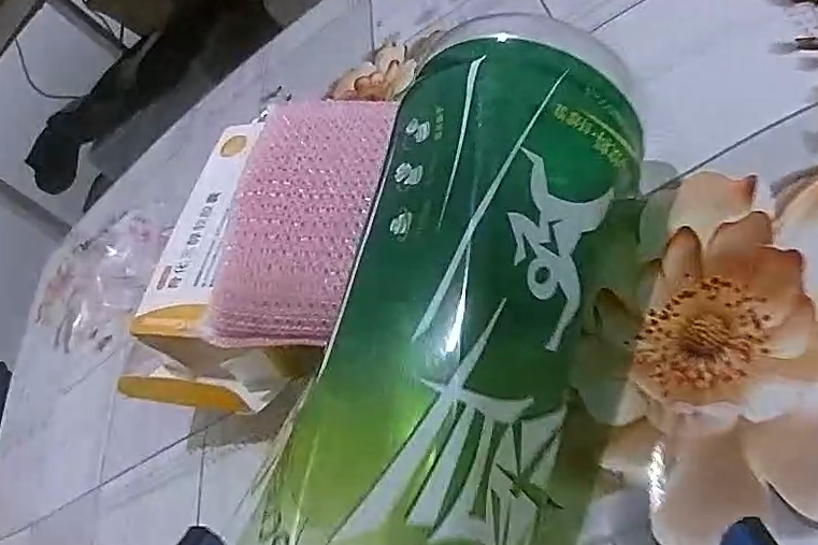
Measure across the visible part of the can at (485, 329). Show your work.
Actual span ≈ 5.0 cm
Edges: (347, 289), (571, 355)
Span in the image = √((571 − 347)² + (355 − 289)²) = 234 px
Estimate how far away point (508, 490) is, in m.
0.13
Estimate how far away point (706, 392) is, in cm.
15.6
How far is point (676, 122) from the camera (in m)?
0.20
